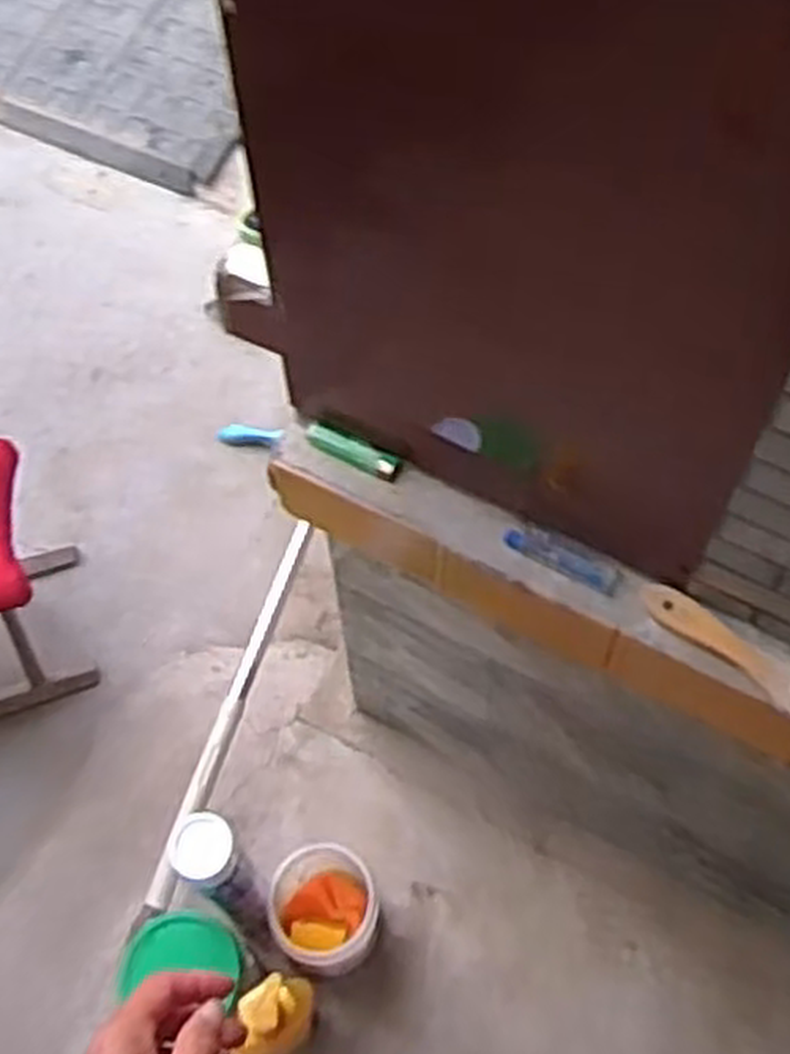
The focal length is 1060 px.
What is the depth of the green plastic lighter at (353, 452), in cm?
85.3
